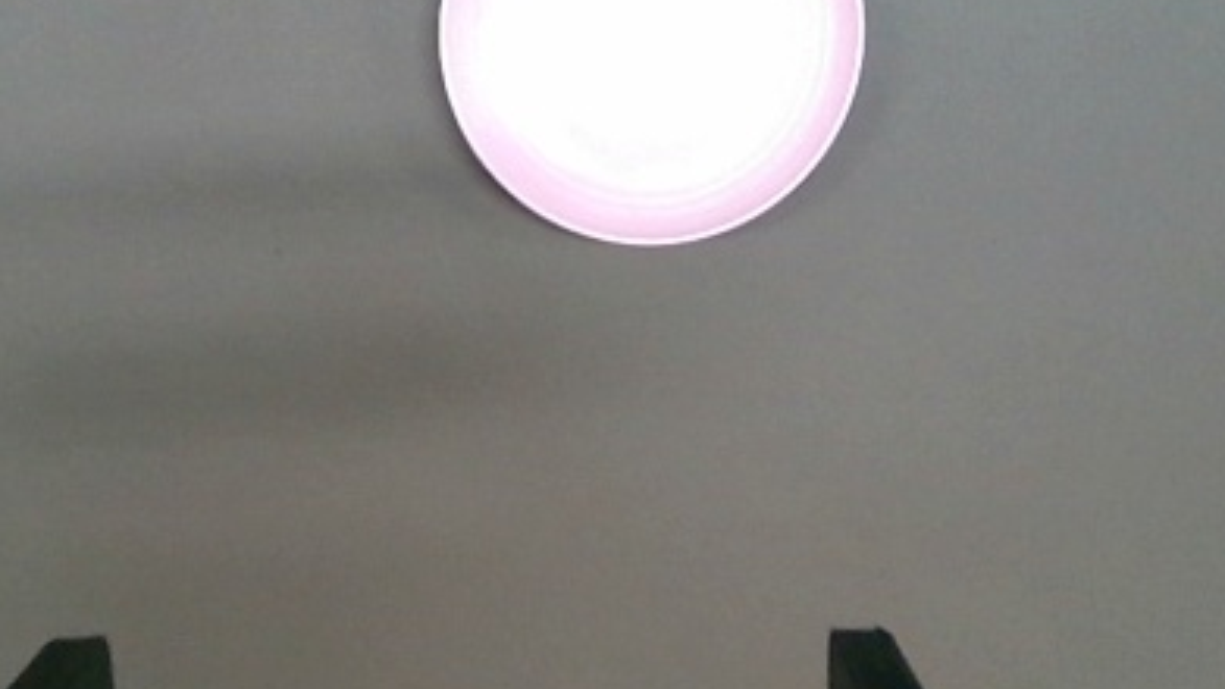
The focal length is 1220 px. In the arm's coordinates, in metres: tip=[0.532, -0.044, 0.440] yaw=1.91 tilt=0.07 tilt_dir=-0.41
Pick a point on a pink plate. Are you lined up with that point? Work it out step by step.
Pink plate: pixel (653, 29)
Spot straight below the gripper: (562, 188)
Offset right in the image ≈ 0.043 m
Offset up in the image ≈ 0.075 m
Image right, in the arm's axes = (cos(yaw), sin(yaw)) = (cos(1.91), sin(1.91)) = (-0.333, 0.943)
Image up, in the arm's axes = (-sin(yaw), cos(yaw)) = (-0.943, -0.333)
Move = offset right * image right + offset up * image up = 0.043 * (-0.333, 0.943) + 0.075 * (-0.943, -0.333) = (-0.085, 0.016) m
Target = tip + move = (0.532, -0.044) + (-0.085, 0.016) = (0.447, -0.028) m
Length of the move = sqrt((-0.085)^2 + 0.016^2) = 0.086 m
Lined up (within 0.02 m)? 0.086 >= 0.02, so no
